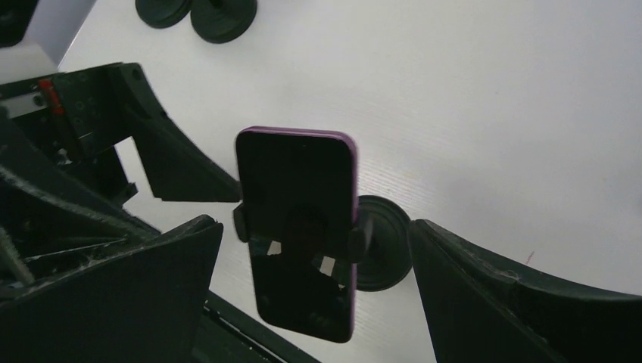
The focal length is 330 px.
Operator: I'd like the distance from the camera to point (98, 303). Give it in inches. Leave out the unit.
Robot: 2.6
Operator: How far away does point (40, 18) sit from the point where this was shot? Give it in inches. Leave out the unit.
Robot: 23.2
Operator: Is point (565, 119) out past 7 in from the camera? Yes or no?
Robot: yes
